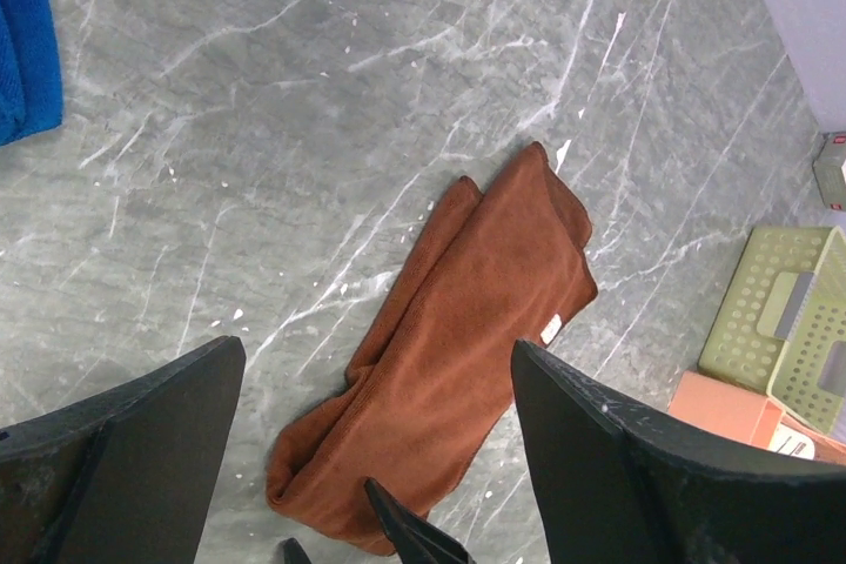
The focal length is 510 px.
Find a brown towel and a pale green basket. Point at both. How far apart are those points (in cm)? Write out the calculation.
Brown towel: pixel (492, 276), depth ~ 36.3 cm
Pale green basket: pixel (794, 323), depth ~ 54.3 cm
Gap in the image plane ~ 36.5 cm
Depth gap = 54.3 - 36.3 = 18.0 cm
Distance = sqrt(gap in the image plane**2 + depth gap**2) = sqrt(36.5**2 + 18.0**2) = 40.7 cm
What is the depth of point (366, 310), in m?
0.332
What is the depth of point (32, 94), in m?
0.205
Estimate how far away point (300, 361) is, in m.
0.314
